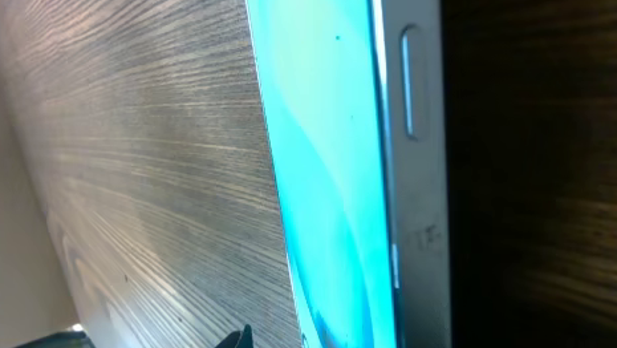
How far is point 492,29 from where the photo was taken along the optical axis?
64 mm

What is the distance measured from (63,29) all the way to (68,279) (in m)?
0.535

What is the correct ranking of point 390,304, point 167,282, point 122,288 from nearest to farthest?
point 390,304 < point 167,282 < point 122,288

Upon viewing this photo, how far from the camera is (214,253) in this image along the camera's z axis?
0.179 metres

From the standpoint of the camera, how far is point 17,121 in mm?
583

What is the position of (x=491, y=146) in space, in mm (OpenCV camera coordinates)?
(30, -5, 69)

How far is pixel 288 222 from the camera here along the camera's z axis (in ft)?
0.356

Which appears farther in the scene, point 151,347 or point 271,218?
point 151,347

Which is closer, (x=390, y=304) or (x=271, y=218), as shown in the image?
(x=390, y=304)

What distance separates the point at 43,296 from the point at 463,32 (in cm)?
82.9

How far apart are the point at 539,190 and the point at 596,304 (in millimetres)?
19

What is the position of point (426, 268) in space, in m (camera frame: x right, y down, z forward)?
(0.016, 0.013, 0.058)

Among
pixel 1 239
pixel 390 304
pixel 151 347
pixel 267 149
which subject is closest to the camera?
pixel 390 304

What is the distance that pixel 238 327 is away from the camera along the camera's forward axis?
18.0cm

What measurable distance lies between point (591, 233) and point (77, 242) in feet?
1.707

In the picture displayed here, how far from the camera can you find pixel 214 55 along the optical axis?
0.443 ft

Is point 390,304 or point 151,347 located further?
point 151,347

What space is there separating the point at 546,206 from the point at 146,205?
8.30 inches

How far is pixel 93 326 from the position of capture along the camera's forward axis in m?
0.600

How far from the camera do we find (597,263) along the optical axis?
0.060m

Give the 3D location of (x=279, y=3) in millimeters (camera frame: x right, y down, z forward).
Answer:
(-5, -33, 85)

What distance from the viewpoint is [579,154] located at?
2.31 inches
